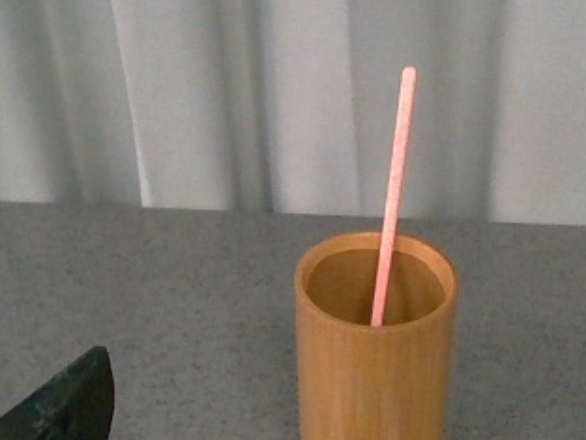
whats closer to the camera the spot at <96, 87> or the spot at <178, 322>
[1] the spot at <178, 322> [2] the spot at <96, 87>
1
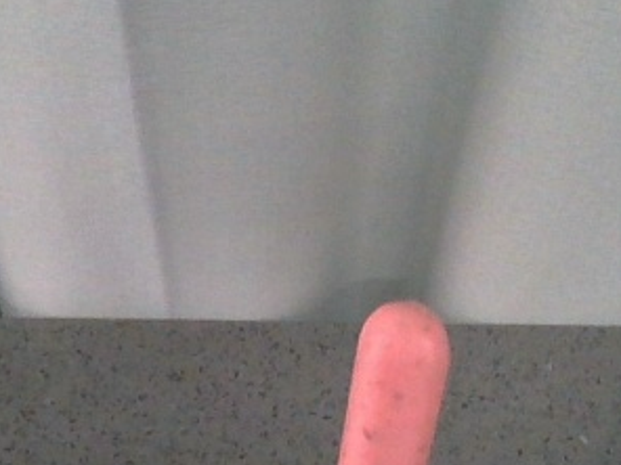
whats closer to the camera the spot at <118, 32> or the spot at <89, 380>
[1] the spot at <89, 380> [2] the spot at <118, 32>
2
